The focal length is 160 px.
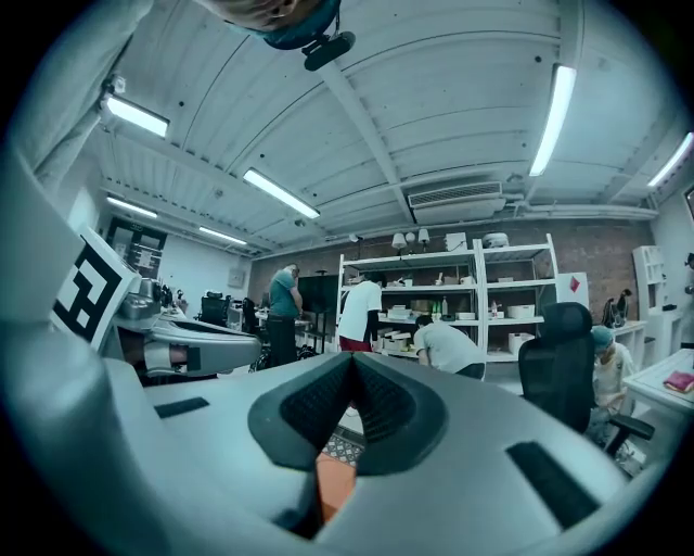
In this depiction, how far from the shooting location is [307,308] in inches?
122.13

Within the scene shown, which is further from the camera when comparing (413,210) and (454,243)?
(413,210)

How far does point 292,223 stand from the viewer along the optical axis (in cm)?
329.6

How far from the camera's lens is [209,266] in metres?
3.96

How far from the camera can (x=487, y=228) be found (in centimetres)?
206.5

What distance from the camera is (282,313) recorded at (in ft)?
5.57

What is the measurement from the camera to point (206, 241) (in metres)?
3.71

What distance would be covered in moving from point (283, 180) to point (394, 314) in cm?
240.1

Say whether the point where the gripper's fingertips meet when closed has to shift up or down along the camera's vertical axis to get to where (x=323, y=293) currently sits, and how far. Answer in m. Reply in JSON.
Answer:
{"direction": "down", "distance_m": 0.354}

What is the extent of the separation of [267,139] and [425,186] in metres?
2.05

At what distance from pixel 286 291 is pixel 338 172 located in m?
1.64

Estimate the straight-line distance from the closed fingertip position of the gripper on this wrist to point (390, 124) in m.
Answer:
1.88

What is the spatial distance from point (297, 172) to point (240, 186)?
3.055 feet

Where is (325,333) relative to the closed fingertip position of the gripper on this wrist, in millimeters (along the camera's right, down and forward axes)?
(-482, 1070, 2725)

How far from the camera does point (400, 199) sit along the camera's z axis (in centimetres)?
213.6

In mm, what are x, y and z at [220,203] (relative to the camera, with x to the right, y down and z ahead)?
(-2518, -1305, 2470)

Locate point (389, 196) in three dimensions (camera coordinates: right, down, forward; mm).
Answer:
(565, -1161, 2325)

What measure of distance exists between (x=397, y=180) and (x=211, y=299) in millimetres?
3912

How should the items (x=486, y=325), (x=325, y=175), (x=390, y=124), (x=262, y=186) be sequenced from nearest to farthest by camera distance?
(x=390, y=124)
(x=486, y=325)
(x=262, y=186)
(x=325, y=175)

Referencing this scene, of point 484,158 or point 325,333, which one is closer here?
point 484,158

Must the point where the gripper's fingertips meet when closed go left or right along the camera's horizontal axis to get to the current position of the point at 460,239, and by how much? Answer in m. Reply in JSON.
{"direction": "right", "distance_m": 1.352}

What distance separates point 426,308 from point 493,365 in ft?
4.08

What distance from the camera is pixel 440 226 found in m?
2.36

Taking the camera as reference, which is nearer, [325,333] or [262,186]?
[262,186]

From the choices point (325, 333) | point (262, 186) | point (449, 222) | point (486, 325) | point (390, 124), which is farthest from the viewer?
point (325, 333)

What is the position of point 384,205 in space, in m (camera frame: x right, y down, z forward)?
(0.529, -1.110, 2.591)

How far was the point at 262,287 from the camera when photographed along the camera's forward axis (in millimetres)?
4553
